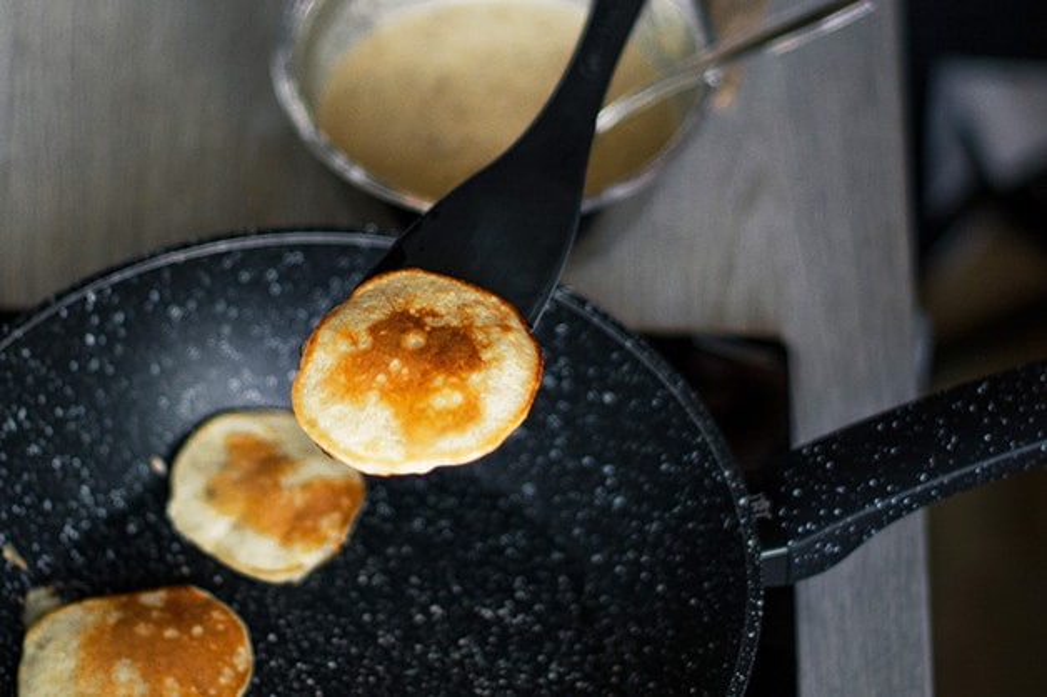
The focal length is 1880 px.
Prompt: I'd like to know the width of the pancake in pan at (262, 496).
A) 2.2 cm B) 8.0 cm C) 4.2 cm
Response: B) 8.0 cm

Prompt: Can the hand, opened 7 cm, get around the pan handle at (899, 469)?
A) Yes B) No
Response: A) Yes

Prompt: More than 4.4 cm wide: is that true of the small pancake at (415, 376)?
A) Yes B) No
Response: A) Yes

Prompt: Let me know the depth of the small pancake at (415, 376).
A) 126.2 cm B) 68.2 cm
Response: B) 68.2 cm

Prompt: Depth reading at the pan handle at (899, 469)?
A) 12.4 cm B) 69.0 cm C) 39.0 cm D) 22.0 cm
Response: B) 69.0 cm

